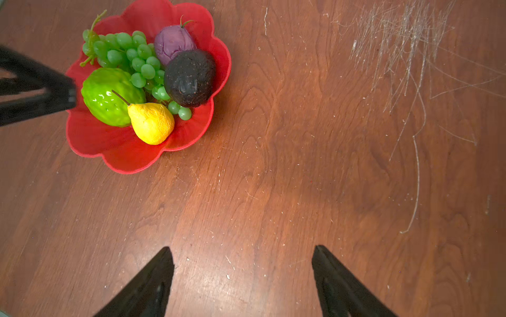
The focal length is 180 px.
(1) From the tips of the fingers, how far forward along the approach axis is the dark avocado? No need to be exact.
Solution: 165mm
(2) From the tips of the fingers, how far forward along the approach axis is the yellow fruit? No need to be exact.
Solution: 169mm
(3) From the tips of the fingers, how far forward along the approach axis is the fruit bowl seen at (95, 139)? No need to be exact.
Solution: 178mm
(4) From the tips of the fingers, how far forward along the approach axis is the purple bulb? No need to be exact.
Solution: 226mm
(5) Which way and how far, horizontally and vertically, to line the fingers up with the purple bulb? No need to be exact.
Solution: left 94mm, up 109mm
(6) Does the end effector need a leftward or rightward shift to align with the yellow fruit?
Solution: left
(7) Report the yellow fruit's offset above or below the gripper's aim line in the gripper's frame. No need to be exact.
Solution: up 22mm
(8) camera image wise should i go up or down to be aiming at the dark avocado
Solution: up
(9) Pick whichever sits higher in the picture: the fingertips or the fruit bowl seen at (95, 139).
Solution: the fruit bowl seen at (95, 139)
